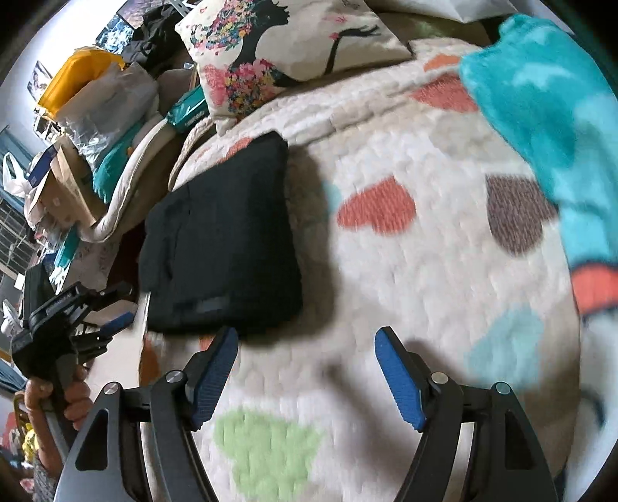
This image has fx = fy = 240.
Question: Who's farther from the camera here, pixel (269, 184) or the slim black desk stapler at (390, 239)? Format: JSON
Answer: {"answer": null}

